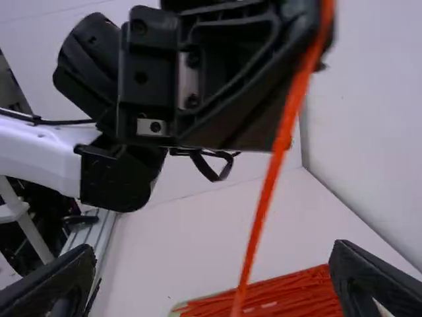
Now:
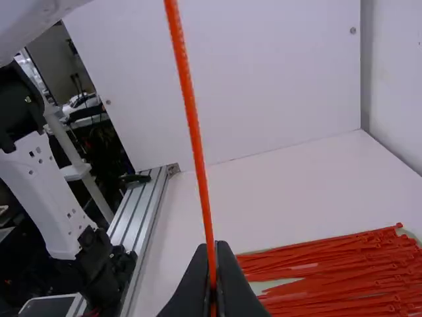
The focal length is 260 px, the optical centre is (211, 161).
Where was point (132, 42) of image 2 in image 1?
hidden
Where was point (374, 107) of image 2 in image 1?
[313, 148]
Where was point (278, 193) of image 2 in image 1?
[230, 232]
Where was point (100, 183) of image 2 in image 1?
[39, 222]
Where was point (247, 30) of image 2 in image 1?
hidden
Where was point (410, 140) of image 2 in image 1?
[342, 179]
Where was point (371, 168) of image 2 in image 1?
[312, 204]
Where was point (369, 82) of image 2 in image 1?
[307, 126]
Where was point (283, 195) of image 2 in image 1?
[234, 233]
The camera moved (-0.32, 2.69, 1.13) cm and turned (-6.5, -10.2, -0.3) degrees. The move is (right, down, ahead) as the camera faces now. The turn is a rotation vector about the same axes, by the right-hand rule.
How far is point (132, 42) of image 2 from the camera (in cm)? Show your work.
Same point in image 1: hidden, so can't triangulate
Depth ≈ 70.3 cm
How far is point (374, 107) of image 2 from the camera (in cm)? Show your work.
Same point in image 1: (313, 148)
Lens distortion: small
Corrected for the turn = (313, 148) rotated by (6.5, 10.2, 0.3) degrees = (373, 116)
Shift in y = 116 − 107 = 9 px, too small to triangulate
Depth ≈ 76.9 cm
